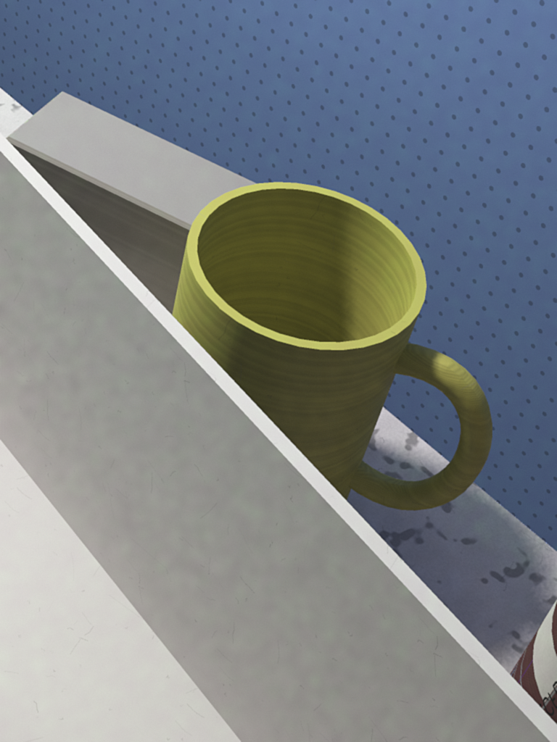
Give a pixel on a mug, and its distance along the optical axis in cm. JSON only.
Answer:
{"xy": [323, 295], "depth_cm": 44.6}

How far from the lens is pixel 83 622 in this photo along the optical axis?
1.342 feet

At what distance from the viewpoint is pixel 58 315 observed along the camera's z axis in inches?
15.05

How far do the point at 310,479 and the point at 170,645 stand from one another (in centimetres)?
11.8

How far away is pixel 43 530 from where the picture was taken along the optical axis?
429 millimetres

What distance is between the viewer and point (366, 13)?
59.1cm

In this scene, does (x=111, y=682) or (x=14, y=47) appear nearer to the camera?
(x=111, y=682)

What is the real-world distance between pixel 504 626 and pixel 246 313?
0.451ft

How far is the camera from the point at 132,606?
416mm

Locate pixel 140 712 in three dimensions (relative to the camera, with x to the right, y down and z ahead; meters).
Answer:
(-0.041, 0.102, 0.392)

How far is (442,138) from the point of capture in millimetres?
593

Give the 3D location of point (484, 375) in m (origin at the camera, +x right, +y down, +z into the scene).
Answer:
(0.100, 0.002, 0.639)

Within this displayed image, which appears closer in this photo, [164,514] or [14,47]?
[164,514]

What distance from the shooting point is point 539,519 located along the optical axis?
0.66 meters

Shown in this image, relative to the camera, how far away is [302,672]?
348mm

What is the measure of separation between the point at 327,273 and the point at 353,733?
16.1cm

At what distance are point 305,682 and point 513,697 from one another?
8.0 cm
